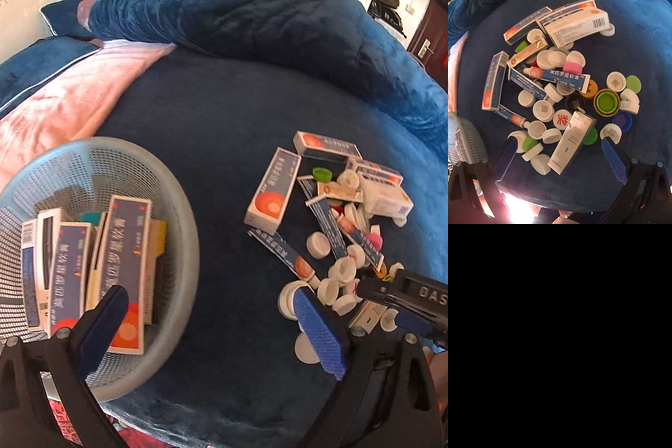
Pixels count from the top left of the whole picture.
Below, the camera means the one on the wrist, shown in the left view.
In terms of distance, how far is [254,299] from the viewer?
0.21m

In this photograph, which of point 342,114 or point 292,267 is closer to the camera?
point 292,267

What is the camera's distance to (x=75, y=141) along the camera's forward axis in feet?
0.60

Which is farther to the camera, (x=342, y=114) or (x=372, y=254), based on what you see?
(x=342, y=114)

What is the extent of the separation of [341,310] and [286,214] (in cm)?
13.7

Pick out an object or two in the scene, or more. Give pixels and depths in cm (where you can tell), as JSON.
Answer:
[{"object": "pale blue mesh basket", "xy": [175, 206]}, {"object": "bunched blue quilt", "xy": [317, 43]}, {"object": "pink blanket", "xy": [52, 114], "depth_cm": 30.4}]

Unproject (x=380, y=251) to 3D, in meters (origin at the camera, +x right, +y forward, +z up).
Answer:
(0.239, 0.255, -0.039)

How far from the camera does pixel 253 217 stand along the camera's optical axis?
0.22 metres

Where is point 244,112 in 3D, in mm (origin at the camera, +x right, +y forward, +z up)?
(39, 347, 202)

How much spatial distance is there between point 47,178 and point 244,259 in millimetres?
258

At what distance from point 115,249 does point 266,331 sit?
0.17m

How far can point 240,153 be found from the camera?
0.981 feet

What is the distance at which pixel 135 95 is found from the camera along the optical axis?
351mm

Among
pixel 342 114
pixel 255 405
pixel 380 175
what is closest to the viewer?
pixel 255 405

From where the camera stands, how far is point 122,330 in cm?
12.4

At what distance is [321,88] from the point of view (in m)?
0.45

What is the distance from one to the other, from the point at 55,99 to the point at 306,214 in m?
0.62

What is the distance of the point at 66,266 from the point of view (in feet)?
0.47
